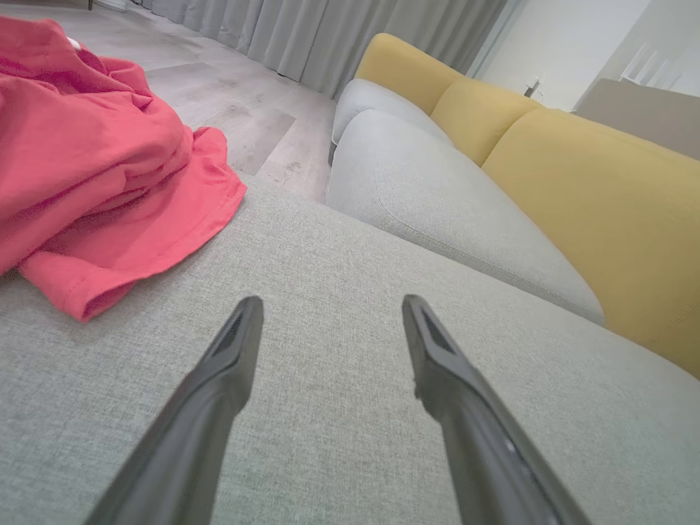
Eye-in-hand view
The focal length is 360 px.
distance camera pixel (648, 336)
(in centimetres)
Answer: 71.7 cm.
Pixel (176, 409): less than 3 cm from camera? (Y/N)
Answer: N.
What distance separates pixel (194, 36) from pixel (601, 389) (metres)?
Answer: 3.680 m.
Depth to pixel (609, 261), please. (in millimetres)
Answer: 849 mm.
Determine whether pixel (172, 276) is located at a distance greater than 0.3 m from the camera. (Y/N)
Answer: N.
